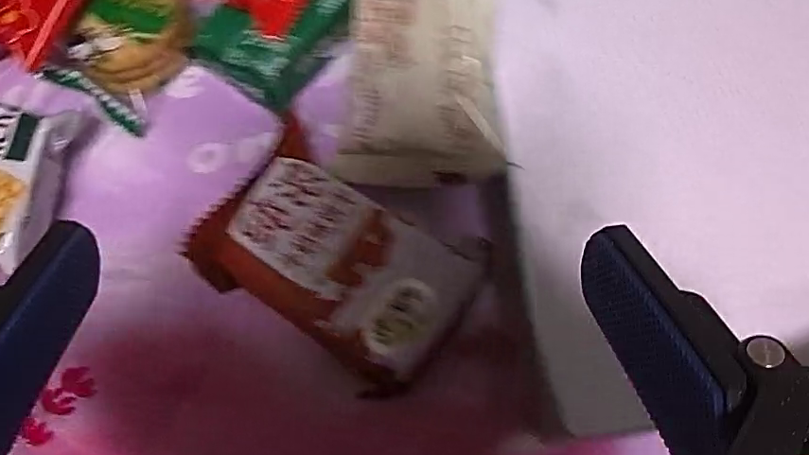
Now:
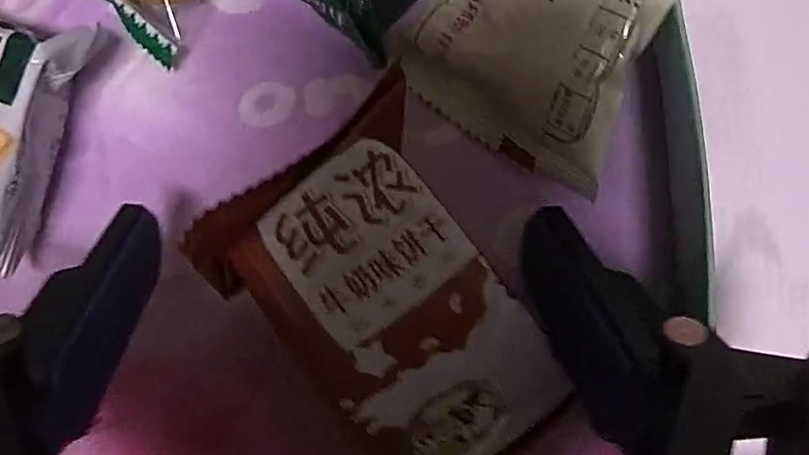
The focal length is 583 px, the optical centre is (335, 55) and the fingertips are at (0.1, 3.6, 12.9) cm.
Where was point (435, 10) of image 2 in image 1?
[323, 81]
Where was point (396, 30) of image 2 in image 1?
[299, 99]
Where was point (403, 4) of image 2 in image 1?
[302, 80]
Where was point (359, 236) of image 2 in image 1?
[296, 216]
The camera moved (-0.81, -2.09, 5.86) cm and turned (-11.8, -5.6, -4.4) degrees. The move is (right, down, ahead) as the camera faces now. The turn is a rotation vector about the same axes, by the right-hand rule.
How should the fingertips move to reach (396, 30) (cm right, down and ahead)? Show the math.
Match in image 1: (299, 99)
Lens distortion: small
Corrected for the turn = (299, 99) rotated by (11.8, 5.6, 4.4) degrees = (357, -22)
Disparity in y = -22 - 30 = -52 px
Pixels from centre = -22 - 55 = -77 px
Depth = (focal length * move down - pixels from centre * move ahead) / disparity = (583 * (-2.09) - (-77) * 5.86) / (-52) = (-1218.47 - (-451.22)) / (-52) = -767.25 / (-52) = 14.8 cm
Right of the camera = (x - centre x) * depth / focal length = (396 - 335) * 14.8 / 583 = 1.5 cm
Down from the camera = (y - centre y) * depth / focal length = (30 - 55) * 14.8 / 583 = -0.6 cm
From the fingertips = (right, down, depth) - fingertips = (1.5, -0.6, 14.8) - (0.1, 3.6, 12.9) = (1.4, -4.2, 1.9) cm
Is that point where the fingertips would close? no
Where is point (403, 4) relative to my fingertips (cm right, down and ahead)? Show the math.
Match in image 1: (302, 80)
Lens distortion: small
Corrected for the turn = (302, 80) rotated by (11.8, 5.6, 4.4) degrees = (362, -41)
Disparity in y = -41 - 4 = -45 px
Pixels from centre = -41 - 55 = -96 px
Depth = (focal length * move down - pixels from centre * move ahead) / disparity = (583 * (-2.09) - (-96) * 5.86) / (-45) = (-1218.47 - (-562.56)) / (-45) = -655.91 / (-45) = 14.6 cm
Right of the camera = (x - centre x) * depth / focal length = (403 - 335) * 14.6 / 583 = 1.7 cm
Down from the camera = (y - centre y) * depth / focal length = (4 - 55) * 14.6 / 583 = -1.3 cm
From the fingertips = (right, down, depth) - fingertips = (1.7, -1.3, 14.6) - (0.1, 3.6, 12.9) = (1.6, -4.9, 1.7) cm
Is that point where the fingertips would close? no
